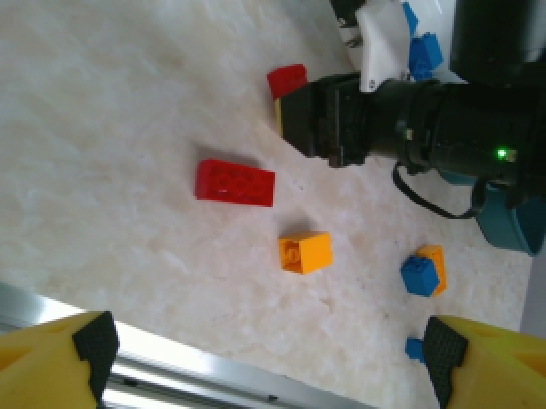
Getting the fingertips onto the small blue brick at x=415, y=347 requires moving 192 mm right, 287 mm down and 246 mm forward.
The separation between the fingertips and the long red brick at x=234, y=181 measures 187 mm.
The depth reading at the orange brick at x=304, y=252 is 304 mm.
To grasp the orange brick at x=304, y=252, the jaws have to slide right.
